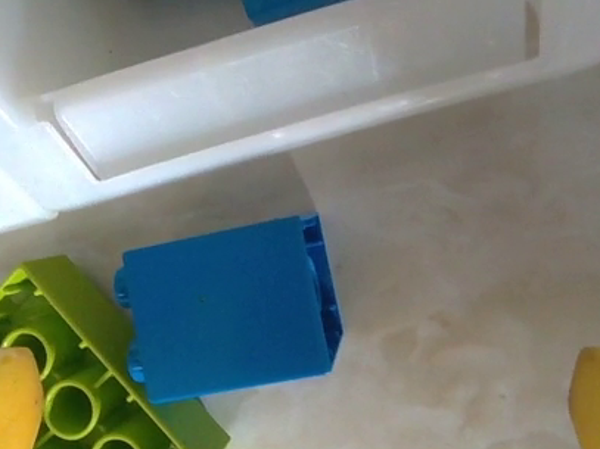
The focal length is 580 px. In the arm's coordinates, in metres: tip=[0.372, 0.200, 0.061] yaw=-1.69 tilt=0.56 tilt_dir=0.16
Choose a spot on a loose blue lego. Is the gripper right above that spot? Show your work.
Loose blue lego: at (227, 308)
Going straight down, the gripper lands at: (325, 347)
Offset right in the image ≈ -0.019 m
Offset up in the image ≈ 0.008 m
Image right, in the arm's axes = (cos(yaw), sin(yaw)) = (cos(-1.69), sin(-1.69)) = (-0.119, -0.993)
Image up, in the arm's axes = (-sin(yaw), cos(yaw)) = (0.993, -0.119)
Move = offset right * image right + offset up * image up = -0.019 * (-0.119, -0.993) + 0.008 * (0.993, -0.119) = (0.010, 0.018) m
New position = tip + move = (0.372, 0.200) + (0.010, 0.018) = (0.382, 0.218) m
Distance to move = sqrt(0.010^2 + 0.018^2) = 0.021 m
Lined up (within 0.02 m)? 0.021 >= 0.02, so no
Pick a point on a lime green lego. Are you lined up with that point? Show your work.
Lime green lego: at (83, 411)
Going straight down, the gripper lands at: (325, 347)
Offset right in the image ≈ -0.059 m
Offset up in the image ≈ -0.020 m
Image right, in the arm's axes = (cos(yaw), sin(yaw)) = (cos(-1.69), sin(-1.69)) = (-0.119, -0.993)
Image up, in the arm's axes = (-sin(yaw), cos(yaw)) = (0.993, -0.119)
Move = offset right * image right + offset up * image up = -0.059 * (-0.119, -0.993) + (-0.020) * (0.993, -0.119) = (-0.013, 0.061) m
New position = tip + move = (0.372, 0.200) + (-0.013, 0.061) = (0.359, 0.261) m
Distance to move = sqrt((-0.013)^2 + 0.061^2) = 0.062 m
Lined up (within 0.02 m)? 0.062 >= 0.02, so no
